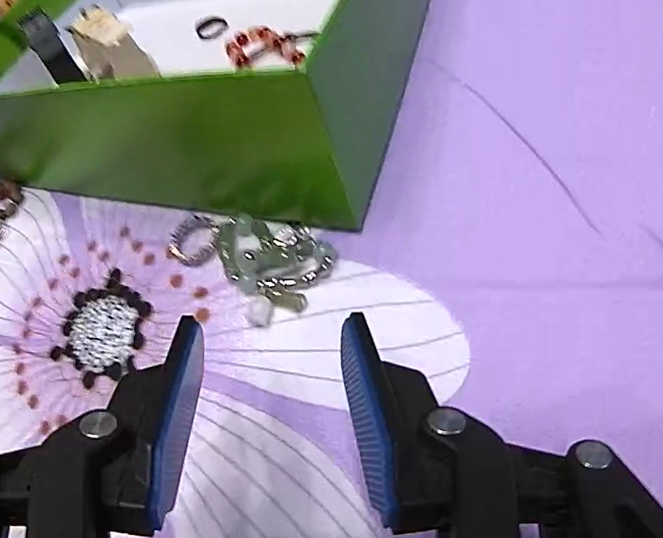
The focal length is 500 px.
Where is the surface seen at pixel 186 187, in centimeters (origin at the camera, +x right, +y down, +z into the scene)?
(-5.9, -3.3, 19.5)

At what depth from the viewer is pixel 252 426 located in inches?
6.10

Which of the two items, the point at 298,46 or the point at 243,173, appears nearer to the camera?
the point at 243,173

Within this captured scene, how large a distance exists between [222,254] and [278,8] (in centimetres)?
19.0

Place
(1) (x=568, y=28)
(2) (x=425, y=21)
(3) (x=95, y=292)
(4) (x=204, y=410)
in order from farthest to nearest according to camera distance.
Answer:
(2) (x=425, y=21) > (1) (x=568, y=28) > (3) (x=95, y=292) > (4) (x=204, y=410)

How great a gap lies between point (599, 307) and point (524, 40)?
5.86 inches

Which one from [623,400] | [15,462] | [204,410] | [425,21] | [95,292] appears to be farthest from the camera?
[425,21]

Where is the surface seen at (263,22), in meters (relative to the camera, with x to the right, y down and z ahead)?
(-0.041, -0.155, 0.284)

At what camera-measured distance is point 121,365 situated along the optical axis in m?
0.18

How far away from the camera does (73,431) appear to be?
0.244 ft

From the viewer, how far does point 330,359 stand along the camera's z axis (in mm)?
162

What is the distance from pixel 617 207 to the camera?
164 mm

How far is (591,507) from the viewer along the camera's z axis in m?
0.06

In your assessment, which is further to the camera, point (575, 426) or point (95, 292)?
point (95, 292)

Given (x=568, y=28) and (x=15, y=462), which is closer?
(x=15, y=462)

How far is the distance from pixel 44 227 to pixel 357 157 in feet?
0.57

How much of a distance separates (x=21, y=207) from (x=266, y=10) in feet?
0.66

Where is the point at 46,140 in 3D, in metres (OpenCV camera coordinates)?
(-0.131, -0.057, 0.198)

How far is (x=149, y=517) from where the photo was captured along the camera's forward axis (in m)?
0.07

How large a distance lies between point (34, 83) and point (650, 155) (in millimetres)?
386

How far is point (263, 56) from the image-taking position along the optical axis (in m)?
0.26

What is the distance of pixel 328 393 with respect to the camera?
15.6 cm

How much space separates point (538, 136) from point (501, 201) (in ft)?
0.12
